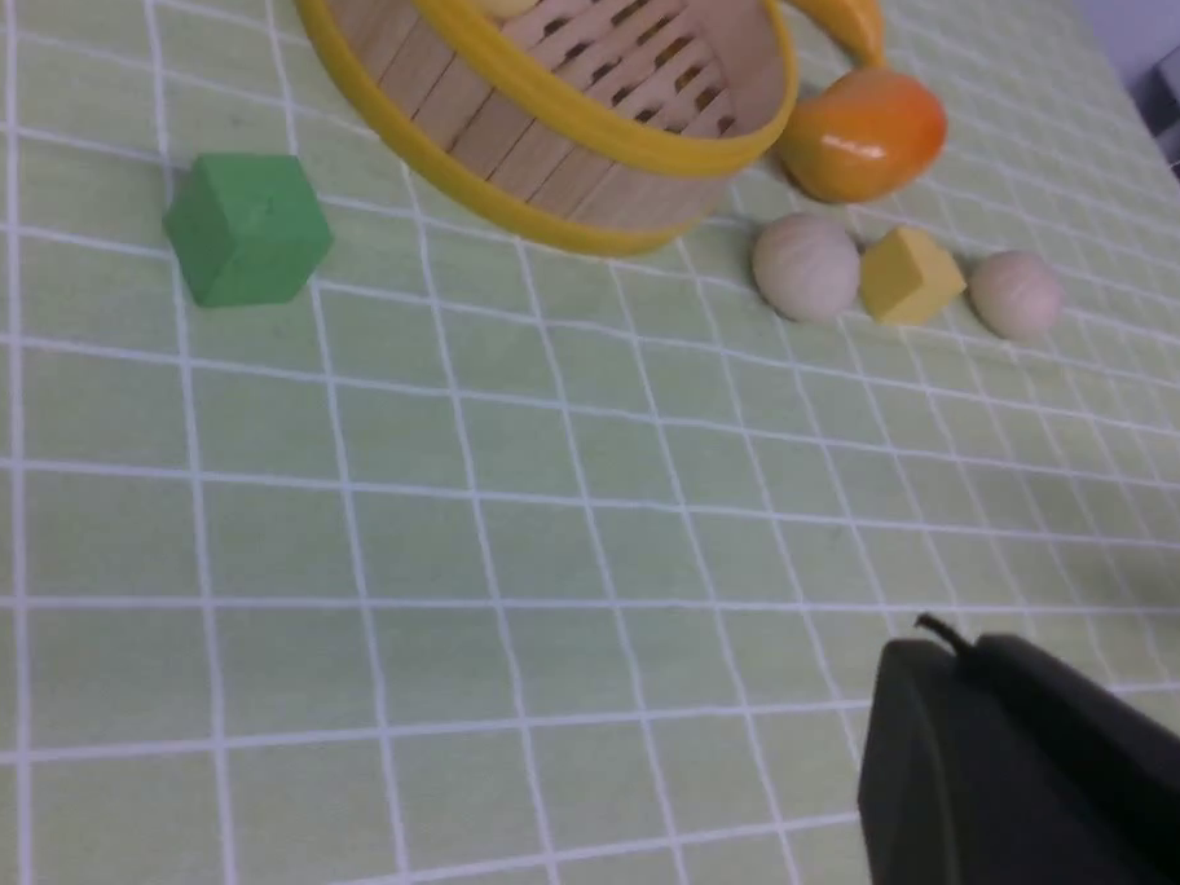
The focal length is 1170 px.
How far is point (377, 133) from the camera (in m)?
0.46
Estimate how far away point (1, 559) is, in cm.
29.7
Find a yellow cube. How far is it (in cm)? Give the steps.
Location: (910, 272)
Edge pixels: (868, 309), (942, 249)
Size in pixels = √((942 - 868)² + (309 - 249)²) = 95 px
Real size ≈ 4.6 cm
Depth = focal length · real size / size in pixels = 1170 · 4.6 / 95 = 56.7 cm
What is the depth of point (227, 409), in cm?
36.0
